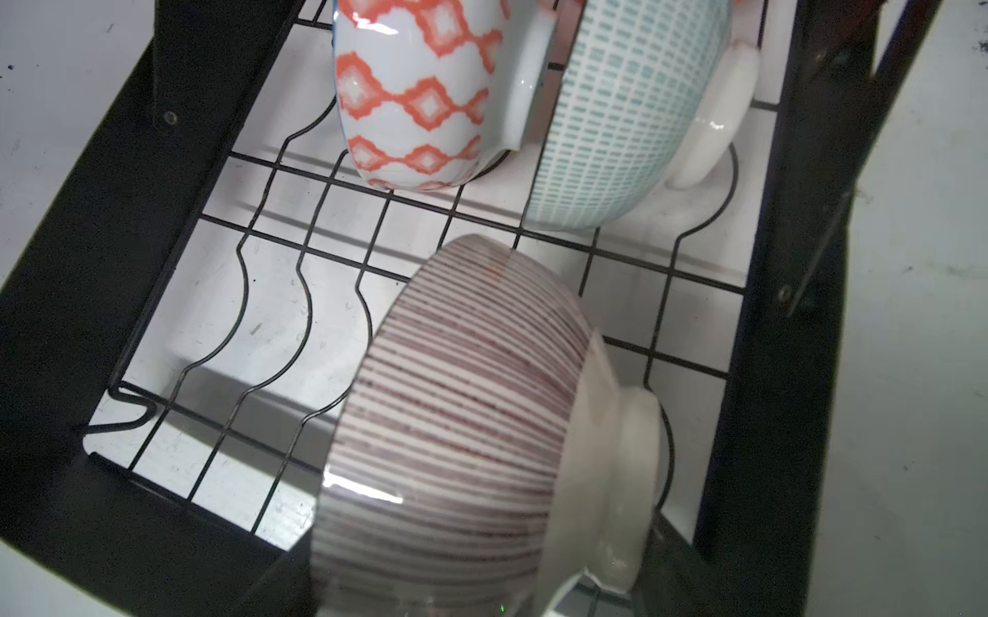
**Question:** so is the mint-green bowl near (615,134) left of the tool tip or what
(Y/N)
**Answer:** N

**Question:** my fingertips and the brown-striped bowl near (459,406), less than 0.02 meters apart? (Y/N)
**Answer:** N

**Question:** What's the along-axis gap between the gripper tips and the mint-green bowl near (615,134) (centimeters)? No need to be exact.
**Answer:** 5 centimeters

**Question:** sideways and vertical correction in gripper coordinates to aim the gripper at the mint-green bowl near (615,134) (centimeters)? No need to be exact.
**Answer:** right 4 centimeters and up 8 centimeters

